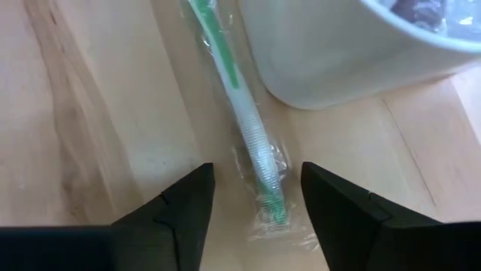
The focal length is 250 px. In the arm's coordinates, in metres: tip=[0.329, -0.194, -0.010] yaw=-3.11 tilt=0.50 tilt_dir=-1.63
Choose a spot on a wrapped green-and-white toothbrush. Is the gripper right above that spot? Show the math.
Wrapped green-and-white toothbrush: pixel (248, 128)
Going straight down, the gripper lands at: (262, 175)
Error right in the image: about -0.007 m
Error up in the image: about 0.019 m
Image right, in the arm's axes = (cos(yaw), sin(yaw)) = (cos(-3.11), sin(-3.11)) = (-1.000, -0.032)
Image up, in the arm's axes = (-sin(yaw), cos(yaw)) = (0.032, -1.000)
Move = error right * image right + error up * image up = -0.007 * (-1.000, -0.032) + 0.019 * (0.032, -1.000) = (0.008, -0.019) m
New position = tip + move = (0.329, -0.194) + (0.008, -0.019) = (0.337, -0.213) m
Length of the move = sqrt(0.008^2 + (-0.019)^2) = 0.021 m
Lined up (within 0.02 m)? 0.021 >= 0.02, so no
